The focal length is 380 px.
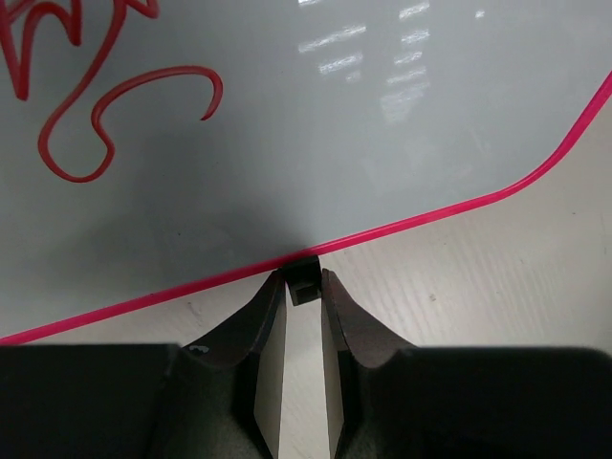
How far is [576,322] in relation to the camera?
22.2 centimetres

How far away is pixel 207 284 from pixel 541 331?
0.632 feet

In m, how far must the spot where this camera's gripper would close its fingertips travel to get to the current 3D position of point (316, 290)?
0.011

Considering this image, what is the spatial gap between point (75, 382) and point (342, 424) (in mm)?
46

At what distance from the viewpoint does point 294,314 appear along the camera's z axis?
186 mm

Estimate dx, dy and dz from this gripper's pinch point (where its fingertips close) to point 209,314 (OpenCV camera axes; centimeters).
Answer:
(-4.6, 2.0, 3.0)

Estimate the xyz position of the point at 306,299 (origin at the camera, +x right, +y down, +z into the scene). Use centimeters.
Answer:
(-0.1, 2.7, 16.0)

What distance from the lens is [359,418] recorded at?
2.29 inches

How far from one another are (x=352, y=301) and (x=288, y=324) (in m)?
0.085

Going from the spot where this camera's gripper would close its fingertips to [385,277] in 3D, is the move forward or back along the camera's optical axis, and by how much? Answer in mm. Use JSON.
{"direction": "forward", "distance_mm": 39}

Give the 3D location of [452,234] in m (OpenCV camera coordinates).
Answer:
(0.072, 0.000, 0.188)

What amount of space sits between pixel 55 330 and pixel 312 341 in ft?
0.391

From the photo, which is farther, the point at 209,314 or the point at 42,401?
the point at 209,314

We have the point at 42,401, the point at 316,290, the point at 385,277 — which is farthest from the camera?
the point at 385,277

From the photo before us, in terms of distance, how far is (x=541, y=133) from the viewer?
0.176 m

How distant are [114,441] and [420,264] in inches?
6.91

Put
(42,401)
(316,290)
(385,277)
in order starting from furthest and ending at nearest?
(385,277) > (316,290) > (42,401)

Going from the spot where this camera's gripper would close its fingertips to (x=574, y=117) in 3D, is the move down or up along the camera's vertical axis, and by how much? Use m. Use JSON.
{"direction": "up", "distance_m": 0.074}

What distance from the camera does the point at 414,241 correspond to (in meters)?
0.185

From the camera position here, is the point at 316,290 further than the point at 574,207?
No

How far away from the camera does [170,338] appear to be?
0.180 metres

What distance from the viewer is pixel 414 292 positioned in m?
0.195

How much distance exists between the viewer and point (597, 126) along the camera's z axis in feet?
0.599

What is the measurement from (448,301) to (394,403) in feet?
0.579

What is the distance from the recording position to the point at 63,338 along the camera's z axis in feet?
0.562

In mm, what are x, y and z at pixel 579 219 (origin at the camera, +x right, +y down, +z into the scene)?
(145, -9, 199)
